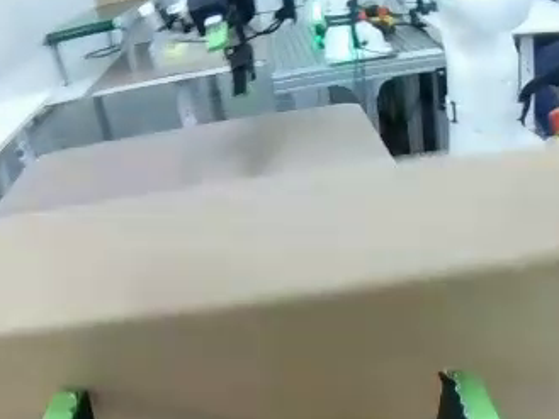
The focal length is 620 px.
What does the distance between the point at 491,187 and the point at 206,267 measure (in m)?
0.057

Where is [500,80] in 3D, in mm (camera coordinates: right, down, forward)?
(323, -190, 850)

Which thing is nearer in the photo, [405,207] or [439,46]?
[405,207]

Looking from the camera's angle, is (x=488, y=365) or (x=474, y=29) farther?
(x=474, y=29)

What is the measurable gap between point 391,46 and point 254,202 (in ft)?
6.217

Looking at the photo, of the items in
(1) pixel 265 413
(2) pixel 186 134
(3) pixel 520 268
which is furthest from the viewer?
(2) pixel 186 134

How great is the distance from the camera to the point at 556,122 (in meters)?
0.991

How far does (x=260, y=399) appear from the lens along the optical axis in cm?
12.8

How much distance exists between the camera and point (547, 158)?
0.389ft

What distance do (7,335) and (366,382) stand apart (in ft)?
0.247

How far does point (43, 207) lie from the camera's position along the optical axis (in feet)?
2.734

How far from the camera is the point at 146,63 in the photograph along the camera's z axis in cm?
188.8

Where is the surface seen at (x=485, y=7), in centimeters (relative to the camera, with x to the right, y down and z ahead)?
(27.2, -26.7, 75.5)

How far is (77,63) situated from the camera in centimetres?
208.1

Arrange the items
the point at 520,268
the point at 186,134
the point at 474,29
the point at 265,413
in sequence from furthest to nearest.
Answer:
the point at 186,134, the point at 474,29, the point at 265,413, the point at 520,268

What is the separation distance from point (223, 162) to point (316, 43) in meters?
1.443

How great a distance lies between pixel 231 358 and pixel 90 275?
0.032 meters

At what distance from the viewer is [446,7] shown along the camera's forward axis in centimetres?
80.3

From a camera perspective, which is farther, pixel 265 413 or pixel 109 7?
pixel 109 7

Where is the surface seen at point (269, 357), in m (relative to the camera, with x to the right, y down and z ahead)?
(-0.002, 0.029, 0.120)

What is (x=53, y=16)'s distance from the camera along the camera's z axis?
2.996m

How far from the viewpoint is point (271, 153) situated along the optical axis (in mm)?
887

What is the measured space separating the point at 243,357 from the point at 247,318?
1.1 centimetres
